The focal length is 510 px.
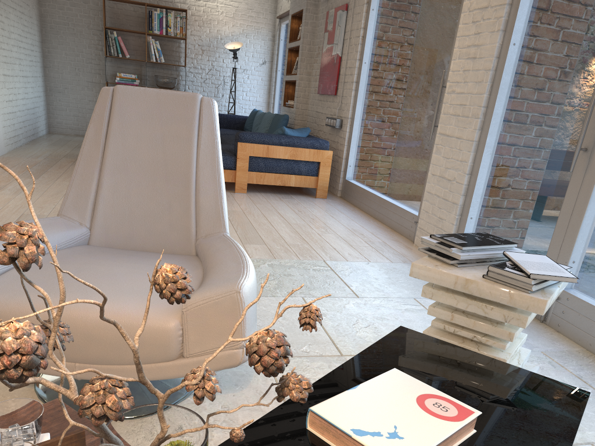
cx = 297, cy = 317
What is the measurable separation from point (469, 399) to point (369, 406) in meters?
0.34

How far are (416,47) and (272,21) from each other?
5778 millimetres

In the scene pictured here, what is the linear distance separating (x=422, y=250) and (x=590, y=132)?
1325mm

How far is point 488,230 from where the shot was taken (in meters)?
3.48

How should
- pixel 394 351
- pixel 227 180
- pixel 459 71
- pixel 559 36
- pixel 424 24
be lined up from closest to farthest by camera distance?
1. pixel 394 351
2. pixel 559 36
3. pixel 459 71
4. pixel 424 24
5. pixel 227 180

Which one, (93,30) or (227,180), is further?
(93,30)

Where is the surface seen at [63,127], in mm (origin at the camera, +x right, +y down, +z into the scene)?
(-4163, -3382, 9017)

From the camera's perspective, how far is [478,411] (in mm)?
1183

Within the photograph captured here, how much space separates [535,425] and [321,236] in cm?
312

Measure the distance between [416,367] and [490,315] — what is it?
0.55 meters

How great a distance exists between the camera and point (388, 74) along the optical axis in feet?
16.3

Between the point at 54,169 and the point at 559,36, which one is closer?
the point at 559,36

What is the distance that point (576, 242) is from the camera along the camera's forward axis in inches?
106

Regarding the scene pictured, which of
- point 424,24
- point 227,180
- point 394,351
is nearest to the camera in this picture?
point 394,351

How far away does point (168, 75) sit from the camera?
9089mm

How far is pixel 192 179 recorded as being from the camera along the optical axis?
196 centimetres

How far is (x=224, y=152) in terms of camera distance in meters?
5.48

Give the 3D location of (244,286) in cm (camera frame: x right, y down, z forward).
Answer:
(-15, -9, 141)

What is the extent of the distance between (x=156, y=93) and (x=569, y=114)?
223 cm

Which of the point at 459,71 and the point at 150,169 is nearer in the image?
the point at 150,169

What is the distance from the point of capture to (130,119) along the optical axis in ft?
6.45

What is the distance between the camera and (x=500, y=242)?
2056mm

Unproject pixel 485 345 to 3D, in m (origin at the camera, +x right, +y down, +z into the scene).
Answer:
(0.74, 0.11, 2.00)
